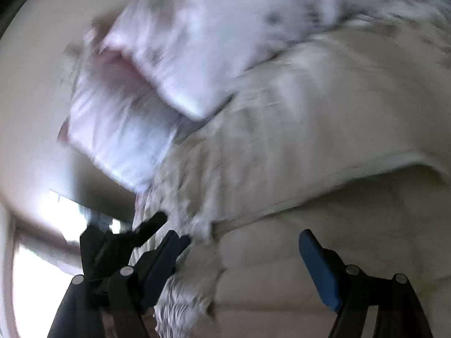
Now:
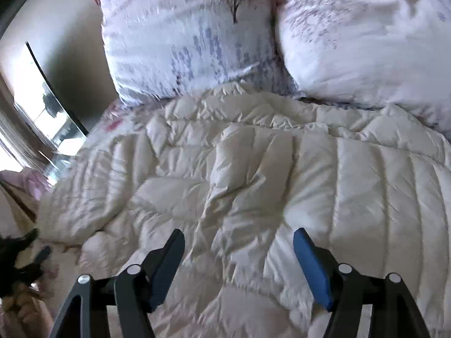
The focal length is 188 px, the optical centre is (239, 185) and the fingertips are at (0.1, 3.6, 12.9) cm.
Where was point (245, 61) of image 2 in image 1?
[169, 128]
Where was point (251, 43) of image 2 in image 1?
[162, 117]
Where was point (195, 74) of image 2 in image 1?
[157, 151]
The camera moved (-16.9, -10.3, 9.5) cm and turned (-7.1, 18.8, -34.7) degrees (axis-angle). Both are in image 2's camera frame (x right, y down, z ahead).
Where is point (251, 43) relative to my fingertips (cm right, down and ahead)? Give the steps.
Match in image 1: (162, 117)
Lens distortion: too large to triangulate
Depth by eye ≈ 21.2 cm
Right of the camera ≈ 1.8 cm
Down from the camera ≈ -20.3 cm
From the fingertips = (right, down, depth) - fingertips = (1.8, -20.3, 21.2) - (0.1, 3.6, 12.9) = (1.7, -23.9, 8.3) cm
Would closing now pinch that exact spot? no
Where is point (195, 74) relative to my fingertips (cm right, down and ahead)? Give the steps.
Match in image 1: (157, 151)
Lens distortion: large, but it mostly cancels out here
With the camera's turn undone = (157, 151) rotated by (7.1, -18.8, 34.7) degrees = (120, 44)
Disparity in x = 120 - 195 = -75 px
Pixels from centre = 120 - 239 = -119 px
Depth = (focal length · move right - pixels from centre · move ahead) / disparity = (188 · (-16.9) - (-119) · 9.5) / (-75) = (-3177.2 - (-1130.5)) / (-75) = -2046.7 / (-75) = 27.3 cm
Right of the camera ≈ -7.4 cm
Down from the camera ≈ -18.8 cm
From the fingertips = (right, down, depth) - fingertips = (-7.4, -18.8, 27.3) - (0.1, 3.6, 12.9) = (-7.5, -22.4, 14.4) cm
Would closing now pinch that exact spot? no
